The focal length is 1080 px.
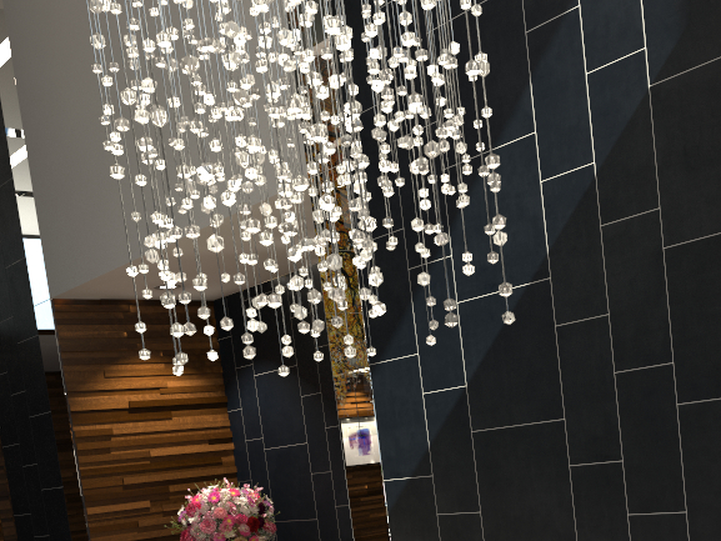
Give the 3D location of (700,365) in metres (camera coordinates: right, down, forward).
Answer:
(1.21, 0.31, 3.82)

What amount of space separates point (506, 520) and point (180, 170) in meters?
1.96

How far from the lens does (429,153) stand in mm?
3328

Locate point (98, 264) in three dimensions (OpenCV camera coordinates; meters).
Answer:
(-1.70, -0.01, 7.55)

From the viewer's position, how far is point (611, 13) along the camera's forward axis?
13.9ft

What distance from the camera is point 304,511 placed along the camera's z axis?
799 cm

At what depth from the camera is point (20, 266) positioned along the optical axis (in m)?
8.55

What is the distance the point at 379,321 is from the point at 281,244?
1992mm

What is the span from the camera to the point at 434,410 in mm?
4936

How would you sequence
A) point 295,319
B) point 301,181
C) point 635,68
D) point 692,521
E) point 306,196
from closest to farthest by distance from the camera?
point 301,181, point 692,521, point 635,68, point 306,196, point 295,319

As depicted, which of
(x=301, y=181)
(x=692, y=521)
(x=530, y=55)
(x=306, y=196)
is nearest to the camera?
(x=301, y=181)

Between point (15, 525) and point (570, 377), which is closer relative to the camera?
point (570, 377)

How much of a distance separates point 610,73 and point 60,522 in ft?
18.9

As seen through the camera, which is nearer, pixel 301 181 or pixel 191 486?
pixel 301 181

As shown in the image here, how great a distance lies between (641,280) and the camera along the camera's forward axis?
405 cm

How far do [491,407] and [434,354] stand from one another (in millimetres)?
429

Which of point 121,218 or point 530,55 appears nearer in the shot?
point 530,55

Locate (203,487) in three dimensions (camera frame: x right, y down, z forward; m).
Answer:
(-1.25, 1.66, 8.51)

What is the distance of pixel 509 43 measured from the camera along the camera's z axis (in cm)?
464

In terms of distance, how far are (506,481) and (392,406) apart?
0.81m

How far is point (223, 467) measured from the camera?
8648 mm

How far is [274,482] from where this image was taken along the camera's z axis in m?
8.30

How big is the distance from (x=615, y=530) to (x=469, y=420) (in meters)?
0.92
